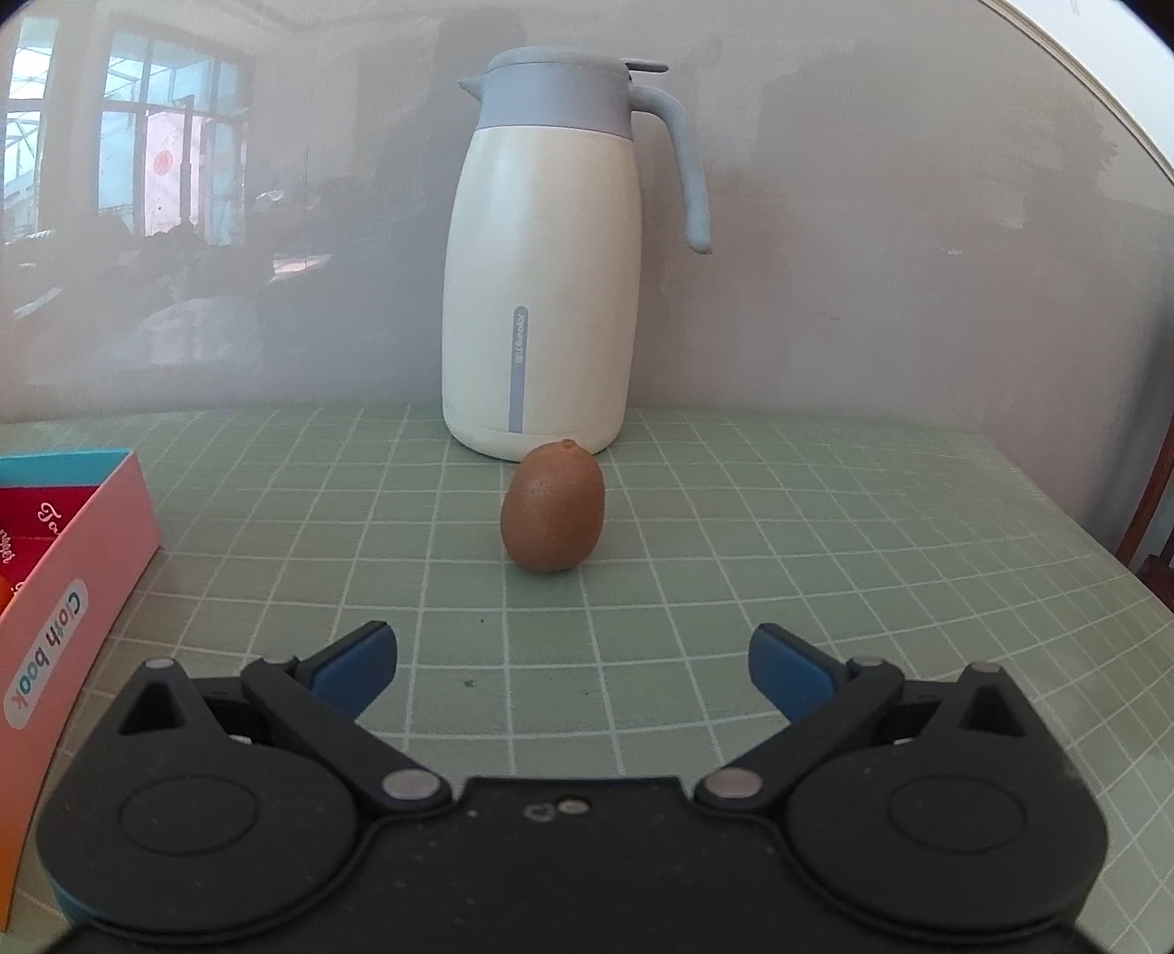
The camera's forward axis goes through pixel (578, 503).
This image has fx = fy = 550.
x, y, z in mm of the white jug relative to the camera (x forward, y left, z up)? (294, 15, 115)
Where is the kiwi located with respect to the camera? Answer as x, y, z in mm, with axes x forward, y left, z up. (231, 9, -8)
